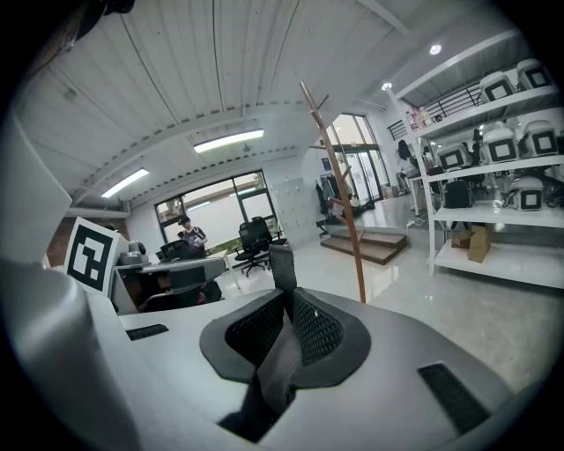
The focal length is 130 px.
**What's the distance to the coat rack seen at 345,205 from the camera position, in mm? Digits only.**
589

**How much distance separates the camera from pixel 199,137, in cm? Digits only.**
195.3

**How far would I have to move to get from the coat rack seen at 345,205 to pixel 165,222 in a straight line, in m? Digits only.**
4.726

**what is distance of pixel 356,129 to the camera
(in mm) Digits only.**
4893

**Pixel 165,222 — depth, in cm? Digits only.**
321.2

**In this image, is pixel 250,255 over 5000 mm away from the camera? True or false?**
False.

